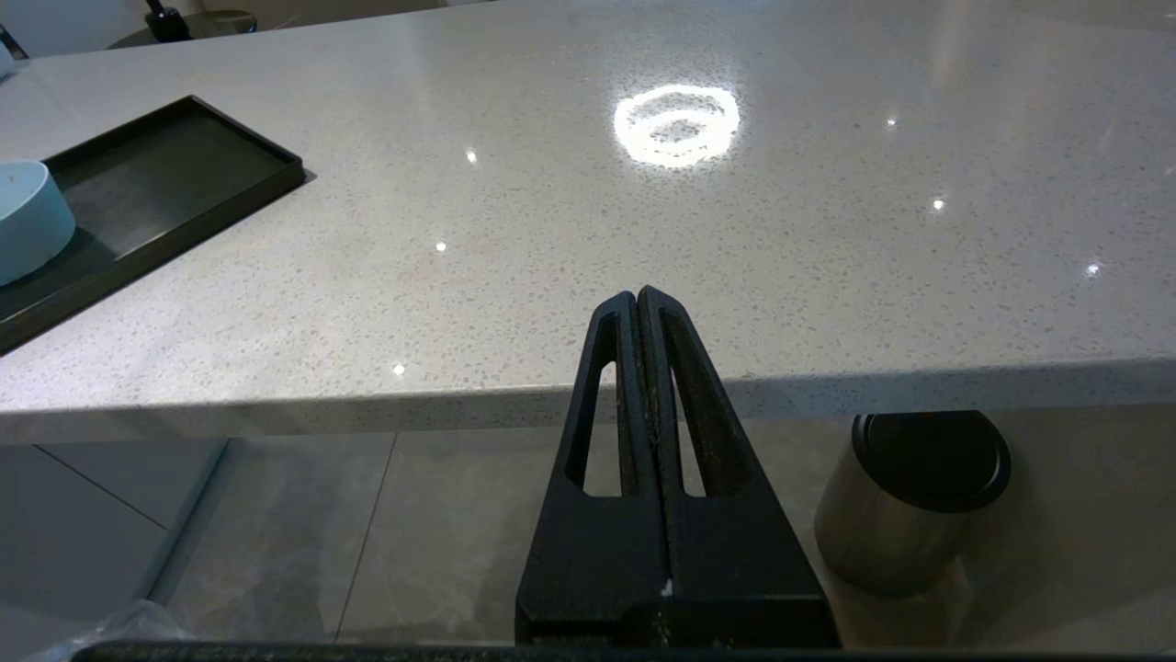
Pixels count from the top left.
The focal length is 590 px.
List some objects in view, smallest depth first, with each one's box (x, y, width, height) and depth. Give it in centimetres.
- light blue bowl: [0, 160, 75, 126], 43.0 cm
- black rectangular tray: [0, 96, 306, 259], 49.8 cm
- metal trash can: [815, 411, 196, 186], 81.4 cm

